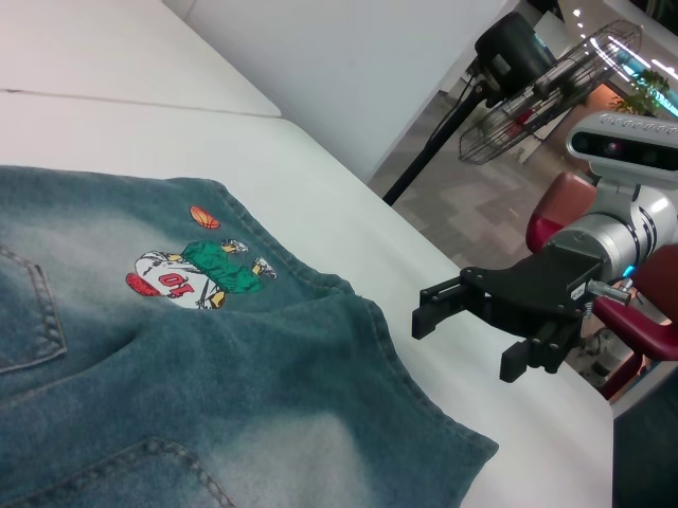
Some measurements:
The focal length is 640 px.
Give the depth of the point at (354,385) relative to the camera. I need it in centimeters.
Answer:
45.6 cm.
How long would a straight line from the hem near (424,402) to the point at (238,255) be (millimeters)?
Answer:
182 mm.
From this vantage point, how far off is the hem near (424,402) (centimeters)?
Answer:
49.0 cm.
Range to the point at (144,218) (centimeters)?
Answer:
46.3 cm.
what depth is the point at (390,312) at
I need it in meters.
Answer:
0.606 m.
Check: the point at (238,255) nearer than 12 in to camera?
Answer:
No.
